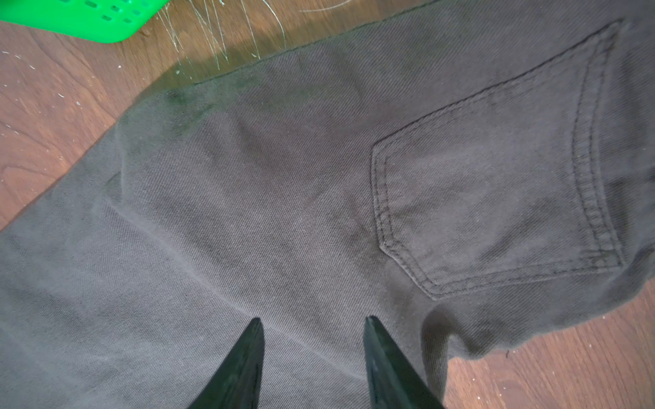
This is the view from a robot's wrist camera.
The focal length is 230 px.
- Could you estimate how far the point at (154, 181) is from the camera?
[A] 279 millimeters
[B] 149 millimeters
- [B]
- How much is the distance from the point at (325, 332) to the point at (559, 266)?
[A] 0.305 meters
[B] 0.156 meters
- [B]
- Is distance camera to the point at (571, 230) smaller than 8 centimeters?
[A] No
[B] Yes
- [A]
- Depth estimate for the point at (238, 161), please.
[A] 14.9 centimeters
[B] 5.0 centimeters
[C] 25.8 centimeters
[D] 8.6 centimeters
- [A]
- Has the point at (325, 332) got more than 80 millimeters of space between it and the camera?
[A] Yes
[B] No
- [A]
